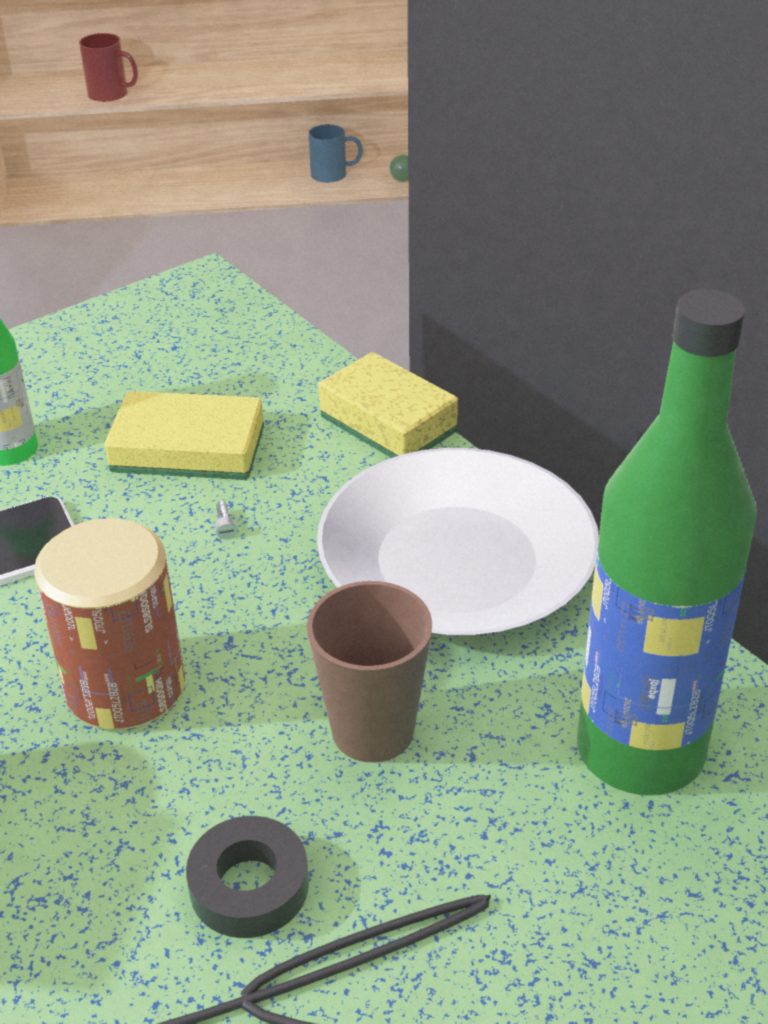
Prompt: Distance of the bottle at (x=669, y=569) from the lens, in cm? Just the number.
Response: 68.1

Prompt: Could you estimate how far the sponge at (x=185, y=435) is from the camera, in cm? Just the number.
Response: 101.3

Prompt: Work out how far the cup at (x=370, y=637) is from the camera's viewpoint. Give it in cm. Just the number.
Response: 82.0

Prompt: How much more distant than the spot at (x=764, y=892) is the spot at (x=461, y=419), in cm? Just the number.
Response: 74.1

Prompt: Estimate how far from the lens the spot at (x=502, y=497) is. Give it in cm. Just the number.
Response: 98.1

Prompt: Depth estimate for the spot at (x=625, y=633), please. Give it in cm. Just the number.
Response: 72.1

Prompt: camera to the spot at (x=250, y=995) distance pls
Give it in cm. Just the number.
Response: 69.6

